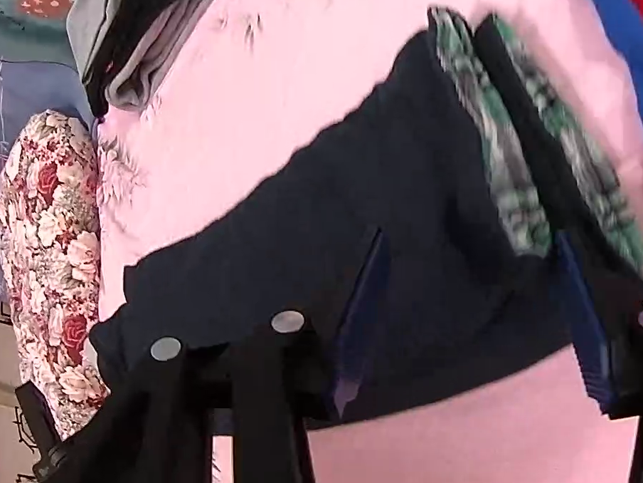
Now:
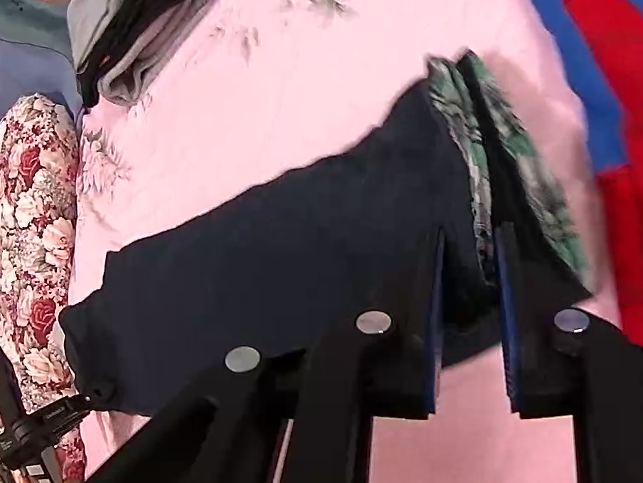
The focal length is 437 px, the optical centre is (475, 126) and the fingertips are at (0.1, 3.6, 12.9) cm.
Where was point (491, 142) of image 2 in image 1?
[524, 115]
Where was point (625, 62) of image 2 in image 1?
out of view
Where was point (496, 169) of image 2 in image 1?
[533, 151]
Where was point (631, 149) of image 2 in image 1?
out of view
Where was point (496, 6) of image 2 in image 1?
out of view
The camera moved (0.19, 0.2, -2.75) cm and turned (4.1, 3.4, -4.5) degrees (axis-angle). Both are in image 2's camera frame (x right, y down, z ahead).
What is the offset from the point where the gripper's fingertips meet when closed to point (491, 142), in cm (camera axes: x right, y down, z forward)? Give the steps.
Match in image 1: (524, 115)
Lens distortion: small
Corrected for the turn = (524, 115) rotated by (-4.1, -3.4, 4.5) degrees = (497, 149)
Shift in y = 149 - 142 = 7 px, too small to triangulate
Depth by eye ~ 17.4 cm
Right of the camera = (x - centre x) * depth / focal length = (491 - 475) * 17.4 / 437 = 0.6 cm
Down from the camera = (y - centre y) * depth / focal length = (142 - 126) * 17.4 / 437 = 0.6 cm
Offset = (right, down, depth) - fingertips = (0.6, 0.6, 17.4) - (0.1, 3.6, 12.9) = (0.5, -3.0, 4.5) cm
Between the fingers? no
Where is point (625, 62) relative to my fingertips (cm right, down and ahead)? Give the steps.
Match in image 1: out of view, so can't triangulate
Depth by eye ~ 17.3 cm
Right of the camera ~ 6.2 cm
Down from the camera ~ -2.7 cm
Offset = (right, down, depth) - fingertips = (6.2, -2.7, 17.3) - (0.1, 3.6, 12.9) = (6.1, -6.3, 4.4) cm
Between the fingers? no
